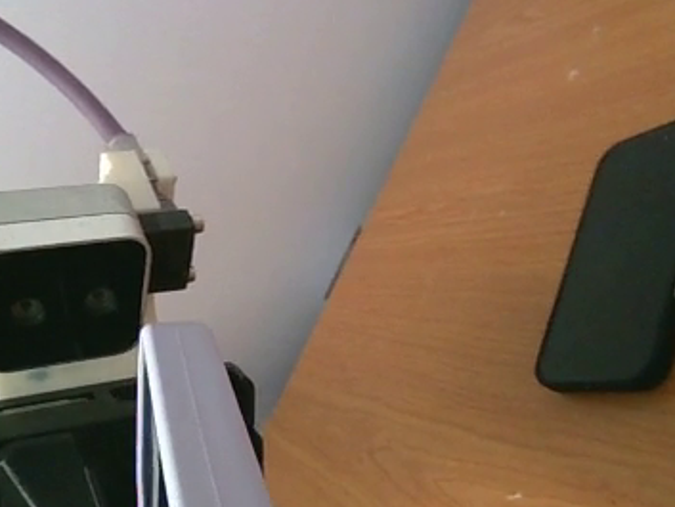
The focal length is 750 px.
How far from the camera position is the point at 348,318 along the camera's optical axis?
26.23 inches

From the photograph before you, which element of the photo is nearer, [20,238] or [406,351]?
[20,238]

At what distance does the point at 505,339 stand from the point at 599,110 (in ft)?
0.530

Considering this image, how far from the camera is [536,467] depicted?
390mm

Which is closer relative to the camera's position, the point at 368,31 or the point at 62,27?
the point at 62,27

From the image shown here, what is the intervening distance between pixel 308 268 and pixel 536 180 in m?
0.325

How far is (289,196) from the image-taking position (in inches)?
31.21

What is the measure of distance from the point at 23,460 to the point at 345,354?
46.5 centimetres

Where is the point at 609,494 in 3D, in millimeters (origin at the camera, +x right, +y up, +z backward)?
(122, -109, -346)

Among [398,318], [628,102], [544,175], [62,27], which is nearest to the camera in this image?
[628,102]

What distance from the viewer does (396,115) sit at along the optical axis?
840 mm

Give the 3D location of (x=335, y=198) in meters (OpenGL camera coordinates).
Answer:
(-0.004, 0.058, -0.812)

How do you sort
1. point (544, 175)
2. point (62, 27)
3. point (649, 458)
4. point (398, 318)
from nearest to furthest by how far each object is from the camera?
point (649, 458), point (544, 175), point (398, 318), point (62, 27)

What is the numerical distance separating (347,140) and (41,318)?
0.662 meters

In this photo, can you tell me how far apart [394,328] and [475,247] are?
8.9cm

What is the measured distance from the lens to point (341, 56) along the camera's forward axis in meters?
0.814

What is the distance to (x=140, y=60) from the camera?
73.1 centimetres

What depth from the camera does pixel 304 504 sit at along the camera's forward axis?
563 millimetres

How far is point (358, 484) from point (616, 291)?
0.225 m

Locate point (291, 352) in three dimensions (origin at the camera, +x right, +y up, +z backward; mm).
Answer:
(-50, -106, -795)

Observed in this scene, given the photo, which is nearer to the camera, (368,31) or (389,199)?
(389,199)

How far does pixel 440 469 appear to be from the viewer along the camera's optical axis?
45.2cm

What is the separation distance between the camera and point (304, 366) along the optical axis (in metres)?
0.689
